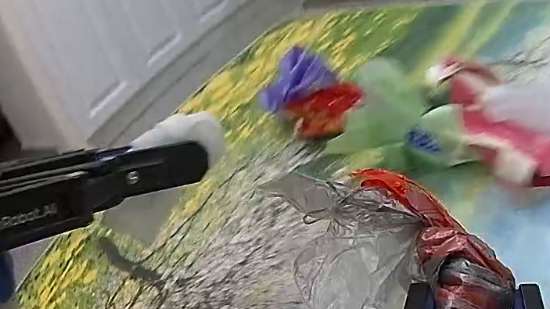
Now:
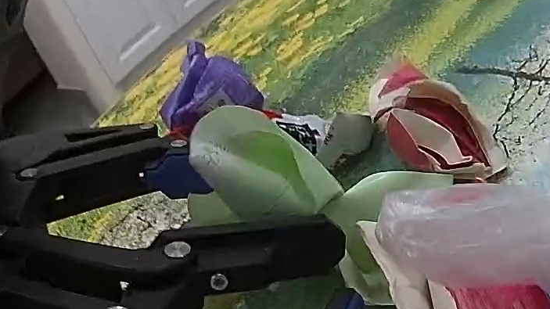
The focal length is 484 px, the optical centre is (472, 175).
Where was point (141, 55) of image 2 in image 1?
[108, 112]
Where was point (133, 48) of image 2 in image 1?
[102, 104]
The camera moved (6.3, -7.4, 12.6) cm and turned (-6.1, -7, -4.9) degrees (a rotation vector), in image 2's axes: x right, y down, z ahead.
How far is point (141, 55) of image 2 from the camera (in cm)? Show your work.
Same point in image 1: (108, 112)
Lens distortion: too large to triangulate
Depth by eye ≈ 150.0 cm
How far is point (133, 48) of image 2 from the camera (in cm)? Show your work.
Same point in image 1: (102, 104)
Lens distortion: too large to triangulate
Depth by eye ≈ 145.9 cm
